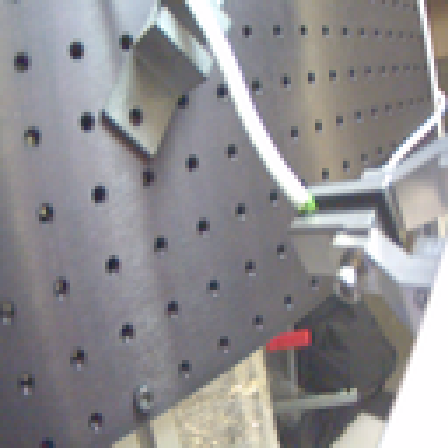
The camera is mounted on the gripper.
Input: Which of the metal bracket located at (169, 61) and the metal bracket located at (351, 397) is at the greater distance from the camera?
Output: The metal bracket located at (351, 397).
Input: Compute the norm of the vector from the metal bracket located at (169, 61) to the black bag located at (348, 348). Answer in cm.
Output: 99.9cm.
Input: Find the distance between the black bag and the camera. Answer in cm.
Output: 102.2cm.
